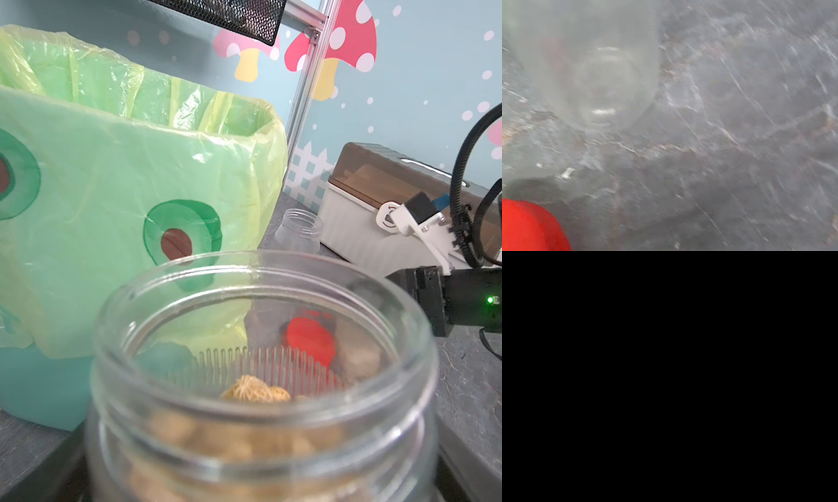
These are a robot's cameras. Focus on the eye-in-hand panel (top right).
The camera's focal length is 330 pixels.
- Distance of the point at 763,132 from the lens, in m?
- 0.204 metres
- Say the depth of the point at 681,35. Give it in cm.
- 23.2 centimetres
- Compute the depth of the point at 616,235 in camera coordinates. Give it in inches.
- 7.0 inches
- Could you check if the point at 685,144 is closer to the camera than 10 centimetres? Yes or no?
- No
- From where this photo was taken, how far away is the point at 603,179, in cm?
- 18.9 centimetres
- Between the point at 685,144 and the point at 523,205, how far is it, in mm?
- 98 millimetres
